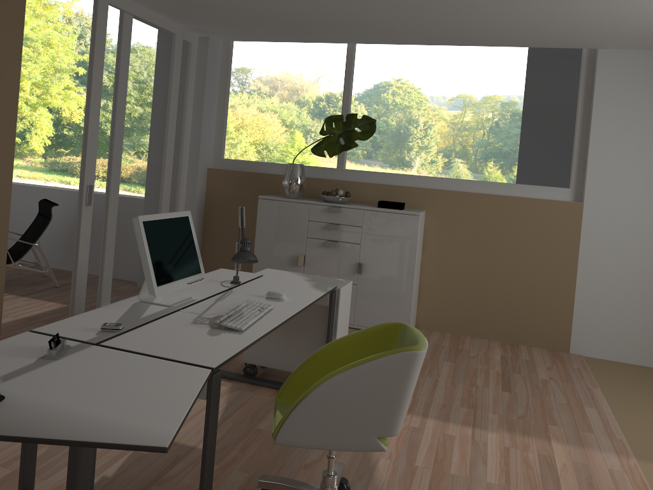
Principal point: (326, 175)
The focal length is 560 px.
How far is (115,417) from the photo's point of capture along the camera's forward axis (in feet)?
5.04

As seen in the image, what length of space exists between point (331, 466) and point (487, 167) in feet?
11.6

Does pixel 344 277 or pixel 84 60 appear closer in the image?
pixel 344 277

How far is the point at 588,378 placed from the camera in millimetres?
4237

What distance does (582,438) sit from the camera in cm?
322

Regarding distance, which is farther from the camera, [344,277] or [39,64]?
[39,64]

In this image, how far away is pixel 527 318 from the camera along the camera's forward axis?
4.95 m

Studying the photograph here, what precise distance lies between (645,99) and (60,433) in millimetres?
4849

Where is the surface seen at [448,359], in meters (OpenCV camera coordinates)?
(0.96, 1.44, 4.40)

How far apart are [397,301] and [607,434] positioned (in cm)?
195

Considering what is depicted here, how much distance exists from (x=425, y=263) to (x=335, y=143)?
1.39 m

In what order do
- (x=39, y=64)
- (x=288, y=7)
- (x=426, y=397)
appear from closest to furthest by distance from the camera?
(x=426, y=397), (x=288, y=7), (x=39, y=64)

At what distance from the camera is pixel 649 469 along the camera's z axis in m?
2.93

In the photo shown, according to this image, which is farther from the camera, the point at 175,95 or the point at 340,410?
the point at 175,95

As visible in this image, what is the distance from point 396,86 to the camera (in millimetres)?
5403

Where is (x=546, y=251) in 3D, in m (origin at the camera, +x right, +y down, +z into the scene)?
(1.92, 0.66, 4.90)

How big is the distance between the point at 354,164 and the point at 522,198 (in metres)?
1.59

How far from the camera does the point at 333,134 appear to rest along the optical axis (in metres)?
5.30

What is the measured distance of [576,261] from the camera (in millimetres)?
4837

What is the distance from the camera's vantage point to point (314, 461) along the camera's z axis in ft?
8.91

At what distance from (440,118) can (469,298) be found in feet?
5.50

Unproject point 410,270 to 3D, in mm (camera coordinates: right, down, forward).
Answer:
(732, 820, 4865)

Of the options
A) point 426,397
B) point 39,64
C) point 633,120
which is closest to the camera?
point 426,397
